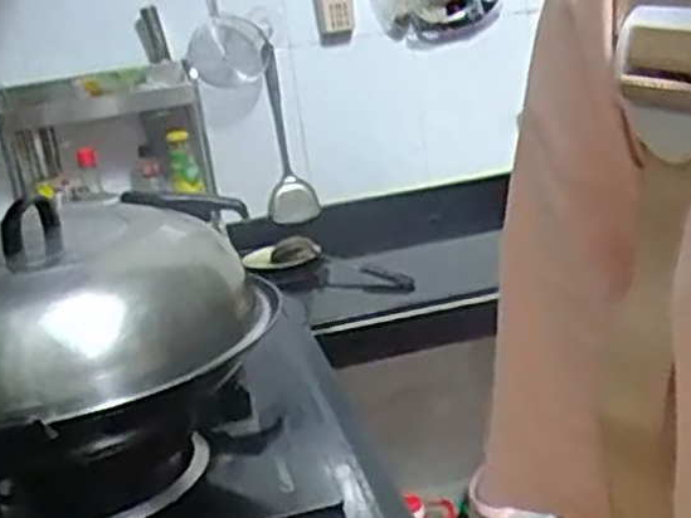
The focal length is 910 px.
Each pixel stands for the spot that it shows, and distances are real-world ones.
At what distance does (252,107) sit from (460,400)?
32.34 inches

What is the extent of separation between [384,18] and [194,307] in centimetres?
98.0

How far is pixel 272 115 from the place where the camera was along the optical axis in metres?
1.65

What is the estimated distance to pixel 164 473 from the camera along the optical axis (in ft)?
2.88

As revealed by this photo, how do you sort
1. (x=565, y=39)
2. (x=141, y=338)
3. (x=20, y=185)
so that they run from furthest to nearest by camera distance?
1. (x=20, y=185)
2. (x=141, y=338)
3. (x=565, y=39)

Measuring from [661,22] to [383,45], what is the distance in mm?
1480

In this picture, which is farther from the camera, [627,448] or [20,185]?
[20,185]

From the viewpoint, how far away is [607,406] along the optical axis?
294 mm

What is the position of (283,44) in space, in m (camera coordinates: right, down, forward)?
(-0.110, -0.384, 1.627)

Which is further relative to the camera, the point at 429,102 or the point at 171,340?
the point at 429,102

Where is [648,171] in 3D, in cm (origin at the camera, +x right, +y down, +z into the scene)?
(8.9, -2.6, 26.6)

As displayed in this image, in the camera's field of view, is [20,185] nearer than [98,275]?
No

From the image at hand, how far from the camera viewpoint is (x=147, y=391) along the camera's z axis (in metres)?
0.75

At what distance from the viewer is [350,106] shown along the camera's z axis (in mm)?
1707

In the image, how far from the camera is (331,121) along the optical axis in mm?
1715

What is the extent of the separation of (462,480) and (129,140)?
1003mm

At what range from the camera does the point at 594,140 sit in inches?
10.81

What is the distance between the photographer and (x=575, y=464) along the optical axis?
1.161 ft

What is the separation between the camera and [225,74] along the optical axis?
1558 millimetres

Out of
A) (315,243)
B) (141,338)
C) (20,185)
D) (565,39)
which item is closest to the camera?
(565,39)

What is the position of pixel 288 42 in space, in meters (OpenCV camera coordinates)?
(-0.101, -0.389, 1.630)

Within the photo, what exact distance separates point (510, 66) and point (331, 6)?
0.41m

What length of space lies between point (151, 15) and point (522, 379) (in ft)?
4.23
